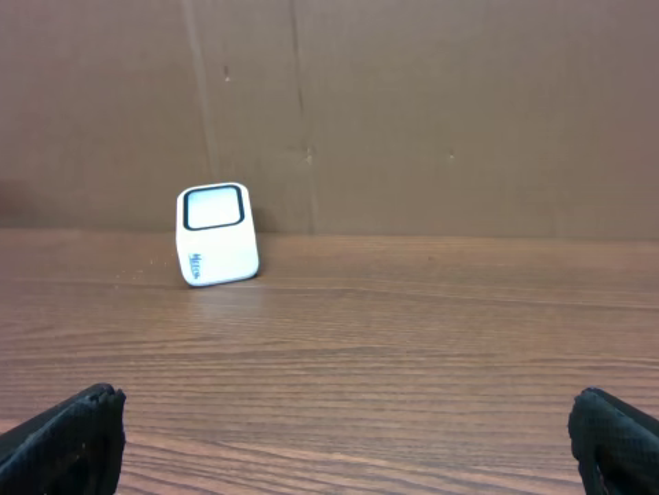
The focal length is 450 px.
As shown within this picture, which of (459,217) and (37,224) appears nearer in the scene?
(459,217)

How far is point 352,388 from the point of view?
0.365m

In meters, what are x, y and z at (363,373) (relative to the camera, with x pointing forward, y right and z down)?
(0.380, 0.029, 0.107)

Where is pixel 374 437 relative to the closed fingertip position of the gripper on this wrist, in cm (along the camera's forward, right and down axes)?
(22.2, 2.6, 10.2)

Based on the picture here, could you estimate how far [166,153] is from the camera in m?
0.673

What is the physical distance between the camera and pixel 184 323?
47.3 cm

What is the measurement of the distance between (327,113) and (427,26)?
16.2cm

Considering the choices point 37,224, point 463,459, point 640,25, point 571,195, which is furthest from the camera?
point 37,224

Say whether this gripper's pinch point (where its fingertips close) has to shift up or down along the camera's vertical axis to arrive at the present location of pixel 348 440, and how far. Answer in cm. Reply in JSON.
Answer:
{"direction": "down", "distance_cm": 10.4}

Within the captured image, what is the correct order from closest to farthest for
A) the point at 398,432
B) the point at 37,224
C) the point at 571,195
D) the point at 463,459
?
the point at 463,459
the point at 398,432
the point at 571,195
the point at 37,224

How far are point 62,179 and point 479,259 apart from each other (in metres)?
0.657

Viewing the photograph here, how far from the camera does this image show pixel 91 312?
51.0cm

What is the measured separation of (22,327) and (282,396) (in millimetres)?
316

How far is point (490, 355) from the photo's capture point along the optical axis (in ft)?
1.263

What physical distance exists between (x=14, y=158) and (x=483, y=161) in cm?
73.0

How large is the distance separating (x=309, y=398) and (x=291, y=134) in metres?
0.377

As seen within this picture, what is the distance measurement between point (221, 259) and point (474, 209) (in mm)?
336

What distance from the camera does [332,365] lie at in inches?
15.54

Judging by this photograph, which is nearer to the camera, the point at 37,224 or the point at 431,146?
the point at 431,146

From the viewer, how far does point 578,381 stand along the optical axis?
34.7 cm

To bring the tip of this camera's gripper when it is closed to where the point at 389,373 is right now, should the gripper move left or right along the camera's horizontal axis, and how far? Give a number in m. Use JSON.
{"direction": "right", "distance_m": 0.045}

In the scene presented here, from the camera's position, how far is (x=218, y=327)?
1.517 feet

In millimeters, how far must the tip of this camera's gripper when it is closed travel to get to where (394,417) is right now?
260

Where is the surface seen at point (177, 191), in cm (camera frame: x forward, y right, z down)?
(69.6, -23.0, -8.5)

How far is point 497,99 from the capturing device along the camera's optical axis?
20.93 inches

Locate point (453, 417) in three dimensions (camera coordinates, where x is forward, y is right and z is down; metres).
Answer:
(0.327, 0.093, 0.127)

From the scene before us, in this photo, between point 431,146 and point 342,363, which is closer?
point 342,363
